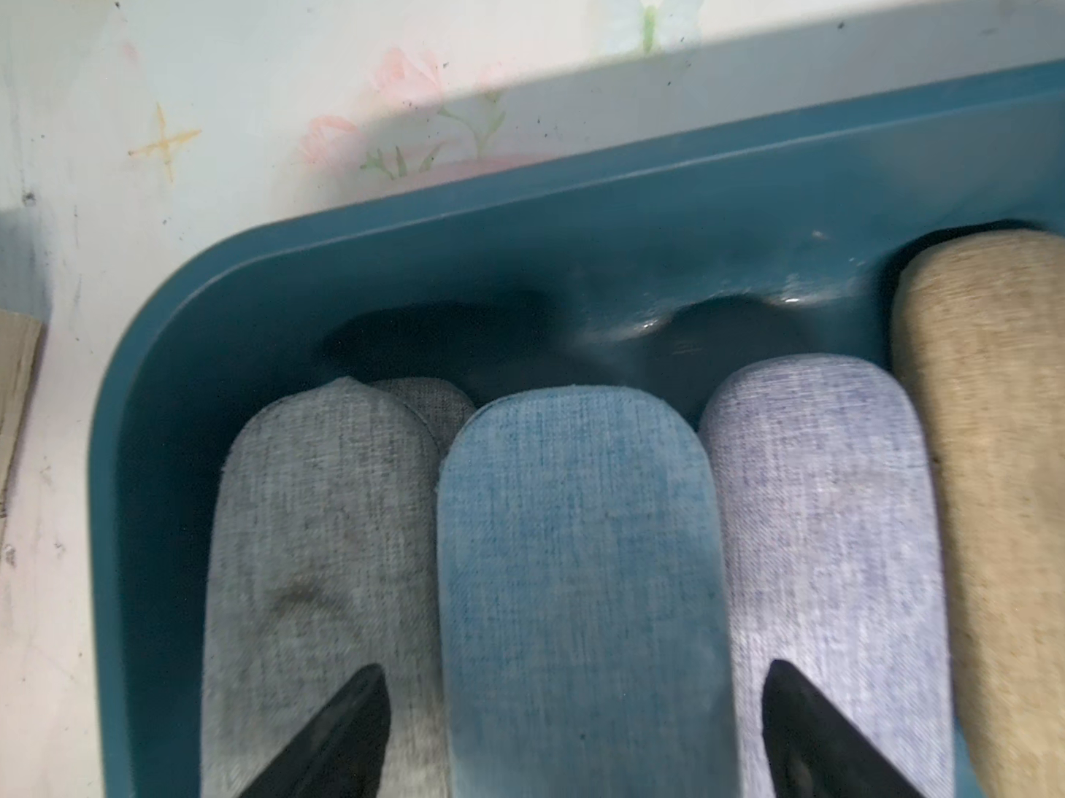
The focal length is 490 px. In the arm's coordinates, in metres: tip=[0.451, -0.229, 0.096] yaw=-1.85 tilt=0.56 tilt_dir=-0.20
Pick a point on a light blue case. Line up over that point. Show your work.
Light blue case: pixel (573, 529)
Spot straight below the gripper: (576, 666)
Offset right in the picture ≈ 0.000 m
Offset up in the picture ≈ 0.025 m
Picture right, in the arm's axes = (cos(yaw), sin(yaw)) = (cos(-1.85), sin(-1.85)) = (-0.276, -0.961)
Picture up, in the arm's axes = (-sin(yaw), cos(yaw)) = (0.961, -0.276)
Move = offset right * picture right + offset up * picture up = 0.000 * (-0.276, -0.961) + 0.025 * (0.961, -0.276) = (0.024, -0.007) m
Goal = tip + move = (0.451, -0.229) + (0.024, -0.007) = (0.475, -0.236) m
Length of the move = sqrt(0.024^2 + (-0.007)^2) = 0.025 m
Lined up to begin with (within 0.02 m)? 0.025 >= 0.02, so no
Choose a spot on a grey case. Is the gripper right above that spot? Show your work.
Grey case: pixel (323, 529)
Spot straight below the gripper: (576, 666)
Offset right in the picture ≈ -0.056 m
Offset up in the picture ≈ 0.022 m
Picture right, in the arm's axes = (cos(yaw), sin(yaw)) = (cos(-1.85), sin(-1.85)) = (-0.276, -0.961)
Picture up, in the arm's axes = (-sin(yaw), cos(yaw)) = (0.961, -0.276)
Move = offset right * picture right + offset up * picture up = -0.056 * (-0.276, -0.961) + 0.022 * (0.961, -0.276) = (0.037, 0.048) m
Goal = tip + move = (0.451, -0.229) + (0.037, 0.048) = (0.488, -0.181) m
Length of the move = sqrt(0.037^2 + 0.048^2) = 0.061 m
Lined up (within 0.02 m)? 0.061 >= 0.02, so no
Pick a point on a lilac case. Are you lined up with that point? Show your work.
Lilac case: pixel (823, 514)
Spot straight below the gripper: (576, 666)
Offset right in the picture ≈ 0.062 m
Offset up in the picture ≈ 0.022 m
Picture right, in the arm's axes = (cos(yaw), sin(yaw)) = (cos(-1.85), sin(-1.85)) = (-0.276, -0.961)
Picture up, in the arm's axes = (-sin(yaw), cos(yaw)) = (0.961, -0.276)
Move = offset right * picture right + offset up * picture up = 0.062 * (-0.276, -0.961) + 0.022 * (0.961, -0.276) = (0.004, -0.066) m
Goal = tip + move = (0.451, -0.229) + (0.004, -0.066) = (0.455, -0.295) m
Length of the move = sqrt(0.004^2 + (-0.066)^2) = 0.066 m
Lined up (within 0.02 m)? 0.066 >= 0.02, so no
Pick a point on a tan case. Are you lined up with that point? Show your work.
Tan case: pixel (1042, 490)
Spot straight below the gripper: (576, 666)
Offset right in the picture ≈ 0.119 m
Offset up in the picture ≈ 0.028 m
Picture right, in the arm's axes = (cos(yaw), sin(yaw)) = (cos(-1.85), sin(-1.85)) = (-0.276, -0.961)
Picture up, in the arm's axes = (-sin(yaw), cos(yaw)) = (0.961, -0.276)
Move = offset right * picture right + offset up * picture up = 0.119 * (-0.276, -0.961) + 0.028 * (0.961, -0.276) = (-0.006, -0.122) m
Goal = tip + move = (0.451, -0.229) + (-0.006, -0.122) = (0.445, -0.351) m
Length of the move = sqrt((-0.006)^2 + (-0.122)^2) = 0.122 m
Lined up (within 0.02 m)? 0.122 >= 0.02, so no
